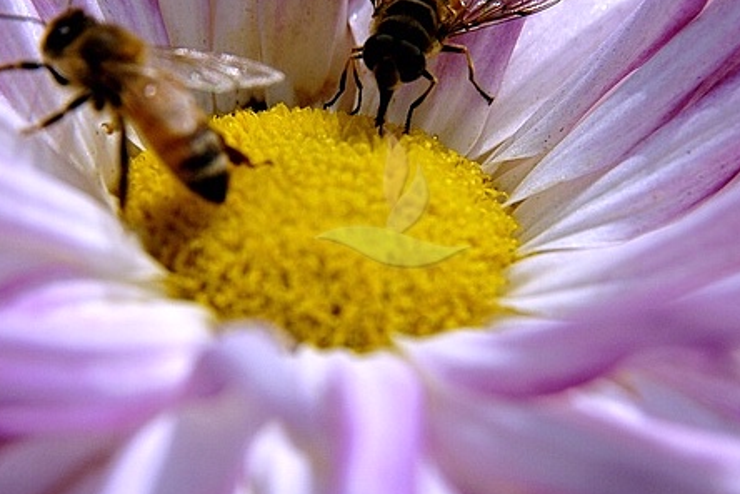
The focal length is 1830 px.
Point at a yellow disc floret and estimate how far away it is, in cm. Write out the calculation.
Pixel: (332, 232)
Edge pixels: (129, 209), (515, 252)
Span in pixels = √((515 − 129)² + (252 − 209)²) = 388 px
Real span ≈ 2.0 cm
Depth = focal length × real span ÷ span in pixels = 1830 × 2.0 ÷ 388 = 9.4 cm
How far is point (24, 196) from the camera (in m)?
0.083
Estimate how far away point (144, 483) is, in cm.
8.1
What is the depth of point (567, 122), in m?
0.106
